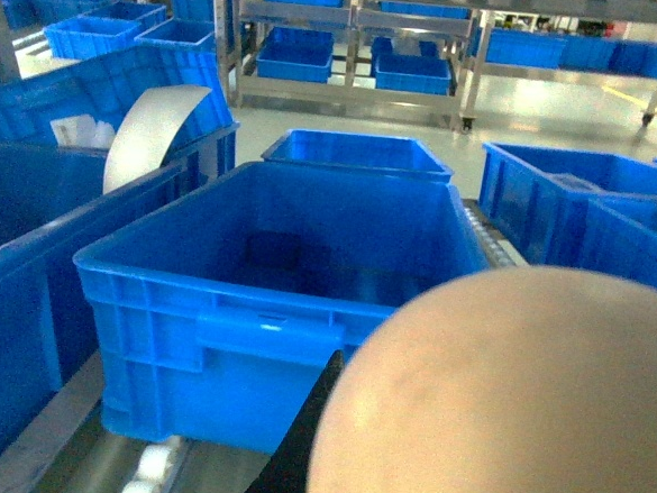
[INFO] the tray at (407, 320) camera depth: 84 mm
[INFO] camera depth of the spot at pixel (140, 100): 659 mm
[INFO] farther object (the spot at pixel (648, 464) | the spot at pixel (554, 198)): the spot at pixel (554, 198)
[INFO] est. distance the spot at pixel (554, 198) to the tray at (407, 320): 740 mm
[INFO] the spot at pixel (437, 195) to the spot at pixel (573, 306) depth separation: 608 mm
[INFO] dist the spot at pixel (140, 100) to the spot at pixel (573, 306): 699 mm
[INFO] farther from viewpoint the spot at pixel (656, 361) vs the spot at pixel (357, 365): the spot at pixel (357, 365)
